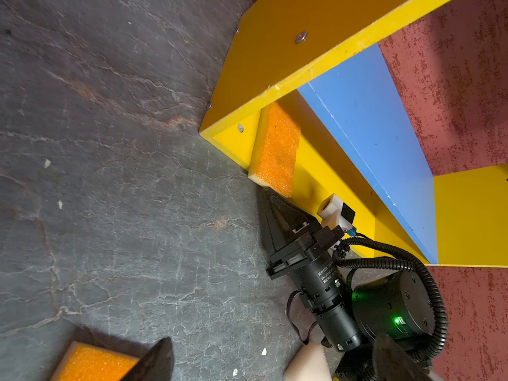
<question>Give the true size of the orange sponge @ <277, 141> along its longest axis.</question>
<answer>Roughly 11.3 centimetres at its longest.</answer>
